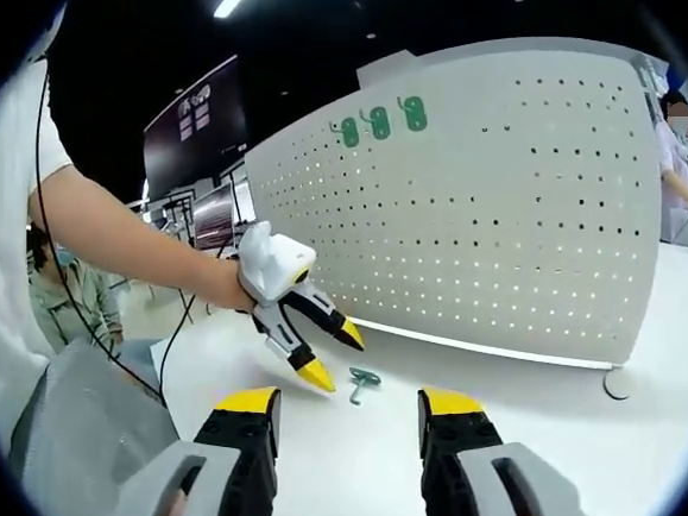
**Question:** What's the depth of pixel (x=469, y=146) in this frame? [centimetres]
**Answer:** Roughly 23.2 cm.

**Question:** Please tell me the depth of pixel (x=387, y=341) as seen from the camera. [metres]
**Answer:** It's about 0.372 m away.

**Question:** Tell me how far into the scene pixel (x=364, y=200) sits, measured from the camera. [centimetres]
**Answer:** Roughly 35.2 cm.

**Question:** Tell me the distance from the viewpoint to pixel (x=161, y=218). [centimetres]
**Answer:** 420.8 cm, roughly.

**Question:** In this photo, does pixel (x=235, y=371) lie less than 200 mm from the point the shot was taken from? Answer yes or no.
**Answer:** no

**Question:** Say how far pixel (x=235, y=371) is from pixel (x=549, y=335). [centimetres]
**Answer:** roughly 46.0 cm

